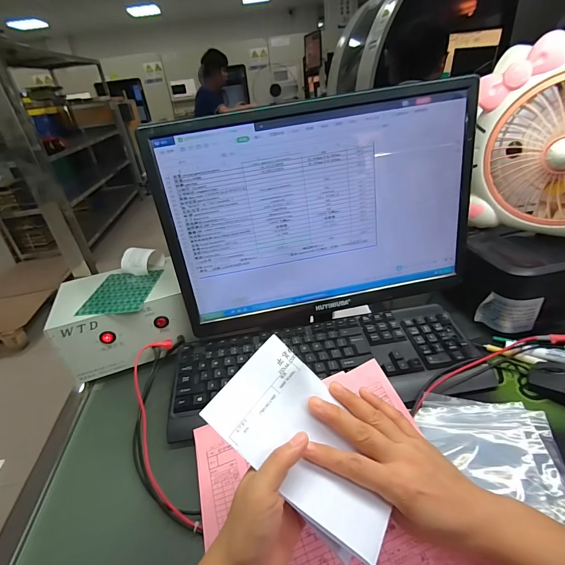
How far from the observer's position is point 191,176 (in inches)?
17.00

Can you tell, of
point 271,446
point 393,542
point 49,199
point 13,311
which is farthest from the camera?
point 13,311

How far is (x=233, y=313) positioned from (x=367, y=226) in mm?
238

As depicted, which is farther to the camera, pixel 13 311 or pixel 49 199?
pixel 13 311

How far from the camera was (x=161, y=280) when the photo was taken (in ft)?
1.81

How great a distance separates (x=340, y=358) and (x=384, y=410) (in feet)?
0.54

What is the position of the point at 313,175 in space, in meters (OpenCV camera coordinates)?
(0.041, -0.143, 0.451)

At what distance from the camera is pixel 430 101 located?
0.44m

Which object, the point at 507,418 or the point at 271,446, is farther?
the point at 507,418

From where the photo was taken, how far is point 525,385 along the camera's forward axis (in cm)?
44.4

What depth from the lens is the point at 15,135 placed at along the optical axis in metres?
0.48

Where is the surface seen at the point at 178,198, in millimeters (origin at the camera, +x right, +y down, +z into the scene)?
(-137, -110, 441)

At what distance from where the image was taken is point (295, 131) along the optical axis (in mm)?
428

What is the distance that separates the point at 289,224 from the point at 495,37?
6.828ft

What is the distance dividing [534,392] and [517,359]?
0.191ft

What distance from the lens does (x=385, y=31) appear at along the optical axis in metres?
2.04

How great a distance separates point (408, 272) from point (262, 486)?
0.39 metres

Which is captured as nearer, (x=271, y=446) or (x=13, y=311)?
(x=271, y=446)

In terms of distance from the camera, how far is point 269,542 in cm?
23.3

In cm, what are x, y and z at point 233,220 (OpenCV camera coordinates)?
(-6.8, -8.5, 45.9)

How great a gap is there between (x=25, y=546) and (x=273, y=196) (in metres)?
0.48

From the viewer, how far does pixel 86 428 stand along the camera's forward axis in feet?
1.50

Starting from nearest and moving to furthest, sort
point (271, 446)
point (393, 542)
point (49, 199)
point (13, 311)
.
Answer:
1. point (271, 446)
2. point (393, 542)
3. point (49, 199)
4. point (13, 311)
